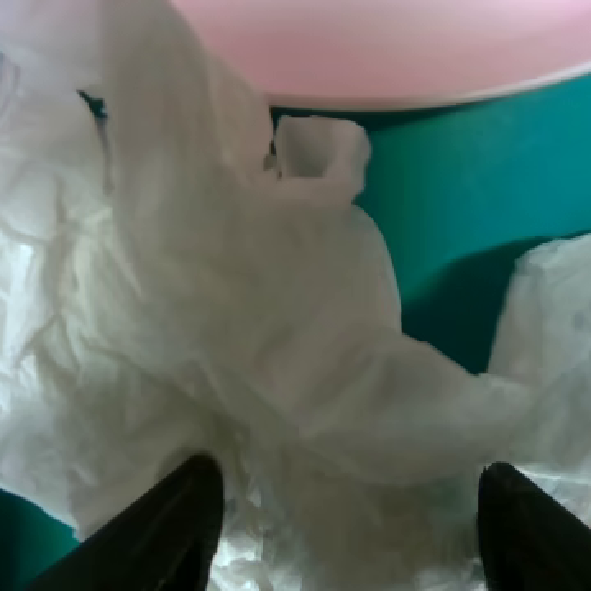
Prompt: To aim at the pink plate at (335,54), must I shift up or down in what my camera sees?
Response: up

